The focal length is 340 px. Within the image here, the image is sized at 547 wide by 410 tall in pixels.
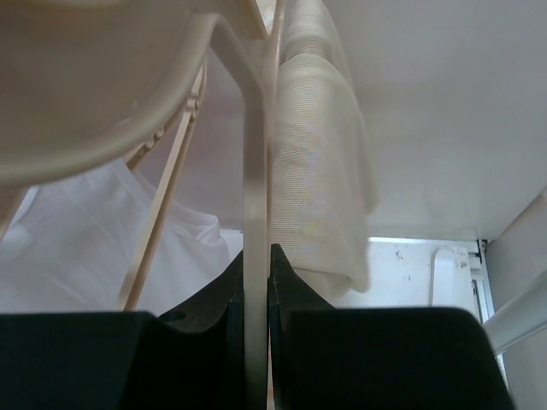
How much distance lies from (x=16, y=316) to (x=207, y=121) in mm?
414

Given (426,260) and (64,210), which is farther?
(426,260)

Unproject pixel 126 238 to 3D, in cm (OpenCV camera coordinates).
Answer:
(-12.9, 2.7, 29.2)

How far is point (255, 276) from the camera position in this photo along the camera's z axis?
101 millimetres

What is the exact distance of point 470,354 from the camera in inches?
1.23

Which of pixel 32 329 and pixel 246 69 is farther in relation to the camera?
pixel 246 69

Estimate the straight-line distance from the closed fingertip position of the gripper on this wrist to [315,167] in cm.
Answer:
6.9

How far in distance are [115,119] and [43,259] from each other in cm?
22.0

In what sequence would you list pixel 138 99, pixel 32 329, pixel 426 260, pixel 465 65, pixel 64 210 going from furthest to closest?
pixel 426 260
pixel 465 65
pixel 64 210
pixel 138 99
pixel 32 329

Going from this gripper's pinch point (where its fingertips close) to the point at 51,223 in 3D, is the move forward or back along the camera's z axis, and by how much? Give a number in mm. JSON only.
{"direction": "forward", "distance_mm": 81}

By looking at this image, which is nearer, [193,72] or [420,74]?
[193,72]

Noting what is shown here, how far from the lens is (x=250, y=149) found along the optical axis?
4.16 inches

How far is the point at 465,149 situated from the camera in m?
0.40

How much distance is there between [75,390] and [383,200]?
52.1 cm

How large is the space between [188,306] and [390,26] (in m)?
0.30

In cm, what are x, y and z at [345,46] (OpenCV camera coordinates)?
(6.5, -14.8, 30.9)

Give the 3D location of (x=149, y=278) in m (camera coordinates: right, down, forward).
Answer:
(-0.123, 0.070, 0.332)

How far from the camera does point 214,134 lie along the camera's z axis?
17.49 inches

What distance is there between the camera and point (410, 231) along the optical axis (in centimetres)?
58.5

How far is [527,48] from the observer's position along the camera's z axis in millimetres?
284

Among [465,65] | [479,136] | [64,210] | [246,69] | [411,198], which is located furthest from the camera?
[411,198]

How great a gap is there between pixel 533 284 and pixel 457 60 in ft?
0.72

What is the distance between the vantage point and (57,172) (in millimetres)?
55

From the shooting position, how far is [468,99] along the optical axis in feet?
1.11

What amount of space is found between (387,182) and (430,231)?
161 mm

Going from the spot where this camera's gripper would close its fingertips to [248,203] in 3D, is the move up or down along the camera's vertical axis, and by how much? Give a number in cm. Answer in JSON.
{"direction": "up", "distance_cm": 2.0}

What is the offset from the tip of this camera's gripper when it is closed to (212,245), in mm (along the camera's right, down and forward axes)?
(-71, 27, 261)
